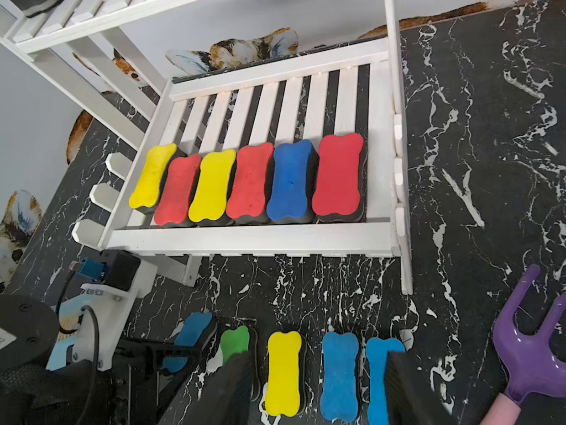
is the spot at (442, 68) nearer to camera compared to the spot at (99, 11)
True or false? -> false
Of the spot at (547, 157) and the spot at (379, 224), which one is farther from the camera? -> the spot at (547, 157)
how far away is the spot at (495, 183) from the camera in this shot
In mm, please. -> 326 mm
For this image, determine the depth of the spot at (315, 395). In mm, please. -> 326 mm
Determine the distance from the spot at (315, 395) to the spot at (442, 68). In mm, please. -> 432 mm
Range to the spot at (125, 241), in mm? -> 321 mm
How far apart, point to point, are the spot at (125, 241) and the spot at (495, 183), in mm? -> 401 mm
